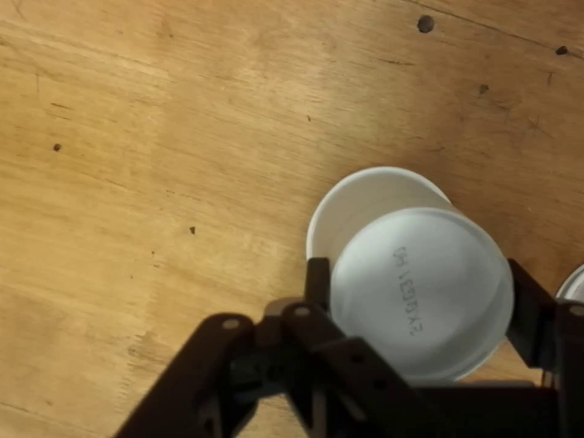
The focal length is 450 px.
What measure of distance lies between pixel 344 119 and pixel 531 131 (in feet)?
0.35

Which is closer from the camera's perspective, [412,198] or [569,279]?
[412,198]

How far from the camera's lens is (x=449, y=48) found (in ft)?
0.81

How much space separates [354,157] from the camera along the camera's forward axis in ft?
0.84

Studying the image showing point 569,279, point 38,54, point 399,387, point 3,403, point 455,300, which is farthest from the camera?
point 3,403

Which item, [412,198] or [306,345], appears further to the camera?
[412,198]

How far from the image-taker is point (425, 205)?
5.91 inches

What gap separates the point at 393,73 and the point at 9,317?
27.4 cm

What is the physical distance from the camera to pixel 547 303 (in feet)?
0.41

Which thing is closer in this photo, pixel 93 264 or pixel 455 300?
pixel 455 300

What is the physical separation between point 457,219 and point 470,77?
13.8 centimetres

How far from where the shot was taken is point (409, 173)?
0.782ft

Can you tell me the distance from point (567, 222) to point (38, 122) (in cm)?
31.5

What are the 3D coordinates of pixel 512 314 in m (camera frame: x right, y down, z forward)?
(0.072, 0.031, 0.140)

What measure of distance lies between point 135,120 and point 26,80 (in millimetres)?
67

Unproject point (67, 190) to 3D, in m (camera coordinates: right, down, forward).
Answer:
(-0.132, -0.017, 0.278)

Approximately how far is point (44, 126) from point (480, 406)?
0.912 feet

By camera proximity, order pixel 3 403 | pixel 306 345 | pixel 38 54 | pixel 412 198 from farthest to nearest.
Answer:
pixel 3 403
pixel 38 54
pixel 412 198
pixel 306 345

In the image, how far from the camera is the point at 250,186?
0.27 metres

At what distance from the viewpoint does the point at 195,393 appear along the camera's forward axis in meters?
0.09

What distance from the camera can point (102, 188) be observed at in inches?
10.84

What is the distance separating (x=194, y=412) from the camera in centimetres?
8.7

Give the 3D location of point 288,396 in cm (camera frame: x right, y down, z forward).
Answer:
(-0.1, 4.8, 12.1)
